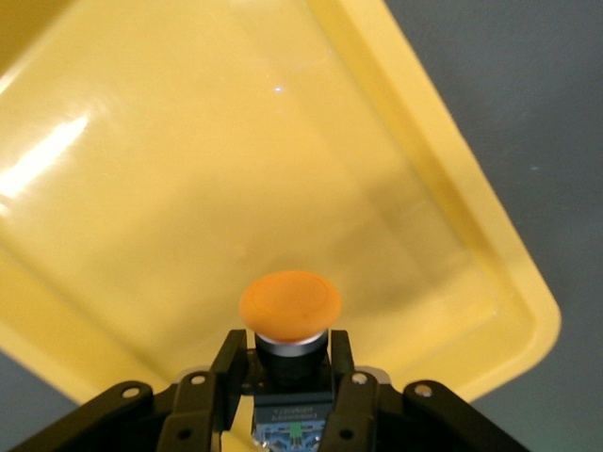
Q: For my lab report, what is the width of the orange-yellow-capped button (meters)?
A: 0.039
